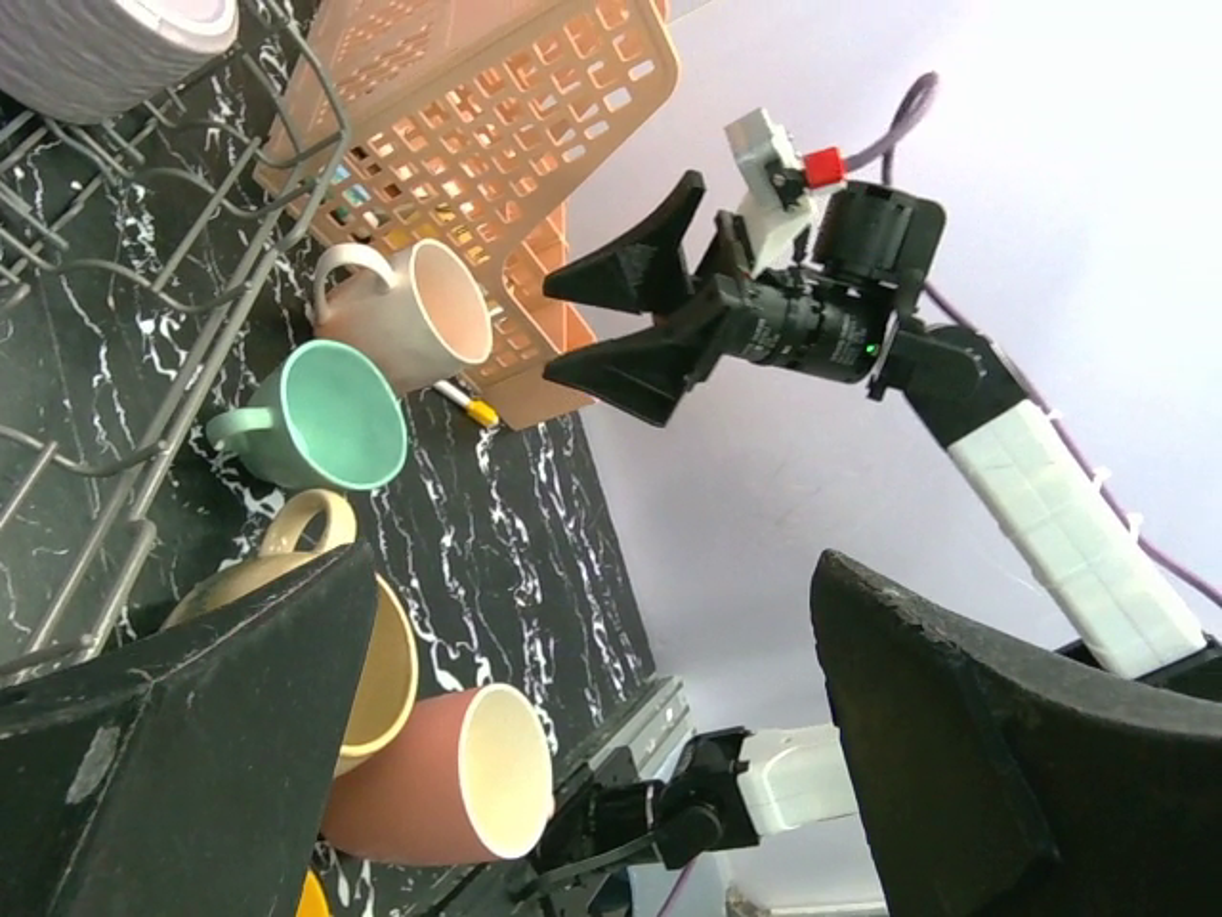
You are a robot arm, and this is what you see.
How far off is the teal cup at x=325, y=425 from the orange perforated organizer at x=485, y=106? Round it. Around 22 cm.
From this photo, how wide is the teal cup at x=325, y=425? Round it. Around 9 cm.
